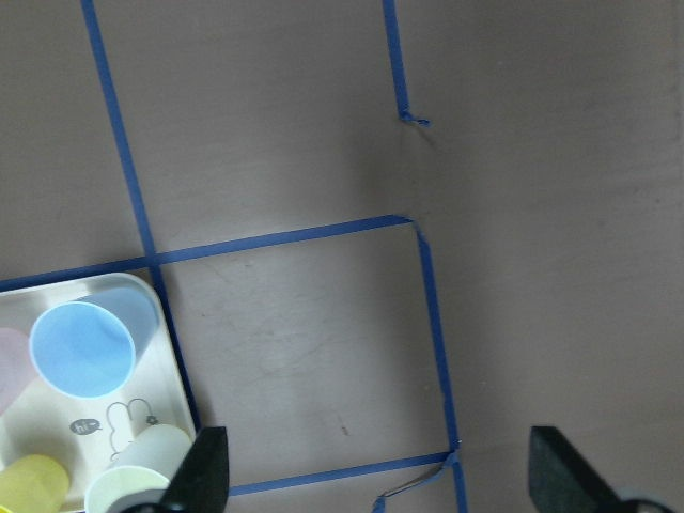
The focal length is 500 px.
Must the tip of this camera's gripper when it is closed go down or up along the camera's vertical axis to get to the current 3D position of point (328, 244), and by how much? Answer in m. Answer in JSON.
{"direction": "up", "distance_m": 0.070}

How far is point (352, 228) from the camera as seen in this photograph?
438mm

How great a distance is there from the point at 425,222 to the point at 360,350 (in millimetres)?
132

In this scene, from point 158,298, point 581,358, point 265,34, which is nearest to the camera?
point 265,34

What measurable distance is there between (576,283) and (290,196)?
0.892ft

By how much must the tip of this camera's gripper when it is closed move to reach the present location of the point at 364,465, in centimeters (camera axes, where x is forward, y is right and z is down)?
(32.4, 0.7, 14.5)

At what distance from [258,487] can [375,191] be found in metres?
0.309

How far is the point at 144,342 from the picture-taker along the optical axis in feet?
1.308

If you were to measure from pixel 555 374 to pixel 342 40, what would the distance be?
1.178 ft

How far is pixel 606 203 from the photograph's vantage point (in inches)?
17.32

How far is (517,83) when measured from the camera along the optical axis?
0.417 metres

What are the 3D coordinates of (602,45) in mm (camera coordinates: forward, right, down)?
(413, 215, -178)

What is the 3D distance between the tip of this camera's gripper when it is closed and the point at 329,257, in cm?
28.9

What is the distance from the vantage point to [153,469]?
0.390 m

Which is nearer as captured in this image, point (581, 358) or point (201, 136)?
point (201, 136)

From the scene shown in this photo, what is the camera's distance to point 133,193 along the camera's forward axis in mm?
427

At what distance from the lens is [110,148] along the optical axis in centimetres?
41.8

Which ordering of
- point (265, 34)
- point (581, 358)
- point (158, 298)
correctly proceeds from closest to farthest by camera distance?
point (265, 34)
point (158, 298)
point (581, 358)

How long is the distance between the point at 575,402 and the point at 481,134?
0.893 feet

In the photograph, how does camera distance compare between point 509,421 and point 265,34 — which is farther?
point 509,421

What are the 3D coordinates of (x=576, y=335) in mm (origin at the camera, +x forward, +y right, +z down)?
(464, 217, 72)

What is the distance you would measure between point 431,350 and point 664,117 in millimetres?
287

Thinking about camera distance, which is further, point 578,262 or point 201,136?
point 578,262

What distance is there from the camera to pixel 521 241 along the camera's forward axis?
1.457 ft

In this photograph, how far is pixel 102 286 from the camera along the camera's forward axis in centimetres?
44.1

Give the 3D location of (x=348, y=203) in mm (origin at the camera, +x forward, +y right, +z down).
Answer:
(433, 4, -48)

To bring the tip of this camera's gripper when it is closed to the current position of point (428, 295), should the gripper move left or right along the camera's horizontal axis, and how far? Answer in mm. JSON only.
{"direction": "right", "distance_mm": 64}
